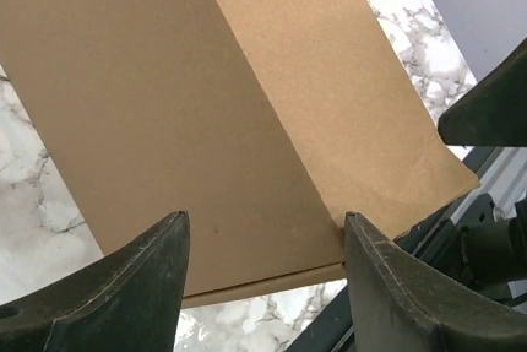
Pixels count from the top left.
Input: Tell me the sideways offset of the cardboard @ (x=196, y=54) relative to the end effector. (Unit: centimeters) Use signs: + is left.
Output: 2.4
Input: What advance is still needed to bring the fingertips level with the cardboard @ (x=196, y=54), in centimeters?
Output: 5.2
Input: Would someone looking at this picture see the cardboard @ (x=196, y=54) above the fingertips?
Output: yes
